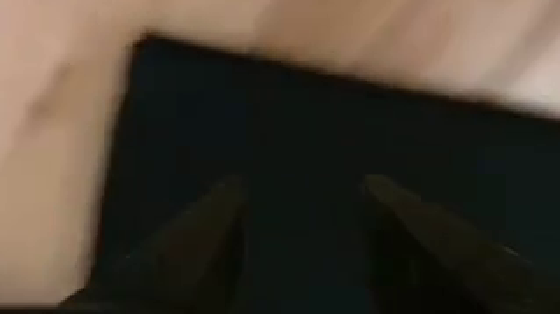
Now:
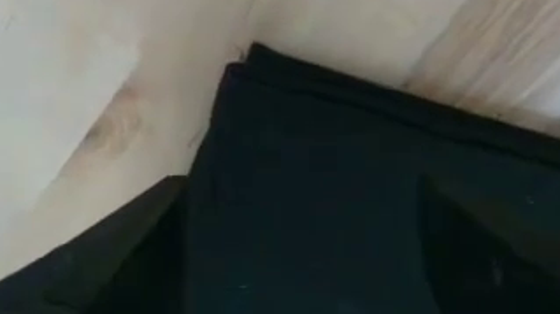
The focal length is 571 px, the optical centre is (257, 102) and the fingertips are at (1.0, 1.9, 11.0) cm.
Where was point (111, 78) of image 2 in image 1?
[46, 62]
